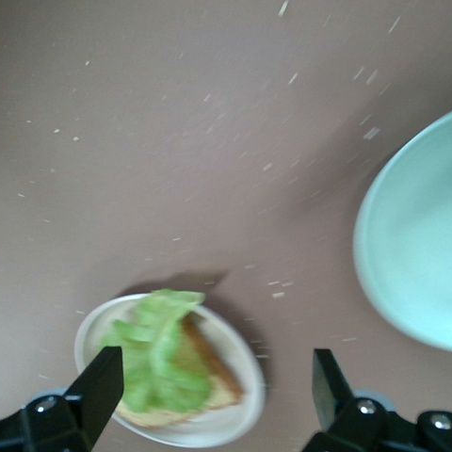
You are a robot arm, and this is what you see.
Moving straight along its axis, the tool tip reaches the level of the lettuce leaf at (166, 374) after 20.3 centimeters.
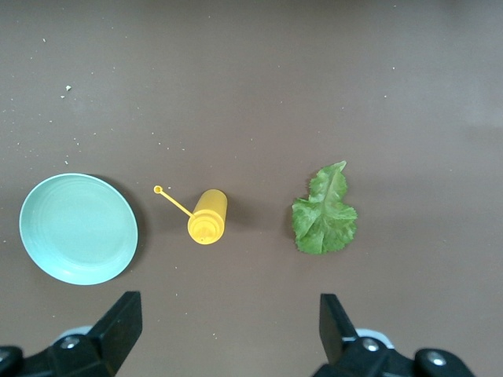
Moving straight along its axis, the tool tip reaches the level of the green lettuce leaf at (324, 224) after 36.3 centimeters.
